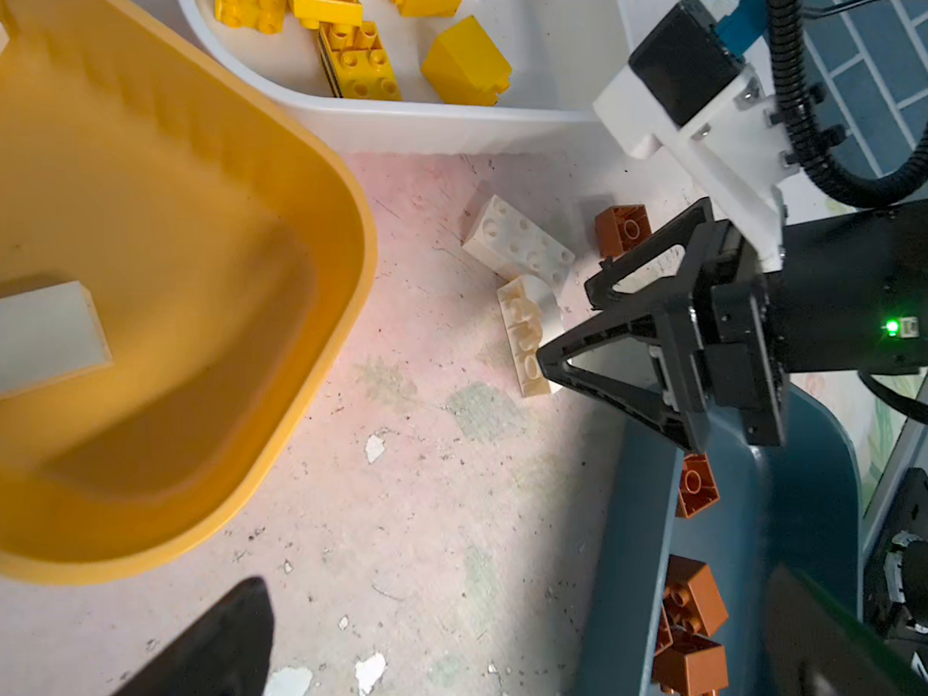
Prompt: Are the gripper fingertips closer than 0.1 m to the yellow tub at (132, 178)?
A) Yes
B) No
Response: B

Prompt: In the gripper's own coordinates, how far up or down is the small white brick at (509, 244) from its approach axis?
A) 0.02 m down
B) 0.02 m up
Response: A

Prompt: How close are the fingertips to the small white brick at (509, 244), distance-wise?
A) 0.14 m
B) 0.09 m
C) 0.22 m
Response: C

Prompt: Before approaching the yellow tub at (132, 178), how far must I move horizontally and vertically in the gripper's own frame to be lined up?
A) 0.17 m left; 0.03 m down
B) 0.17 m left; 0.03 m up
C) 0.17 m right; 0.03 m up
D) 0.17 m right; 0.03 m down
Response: B

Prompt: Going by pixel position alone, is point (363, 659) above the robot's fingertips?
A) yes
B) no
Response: B

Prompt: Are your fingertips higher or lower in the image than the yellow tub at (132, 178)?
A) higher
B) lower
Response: B

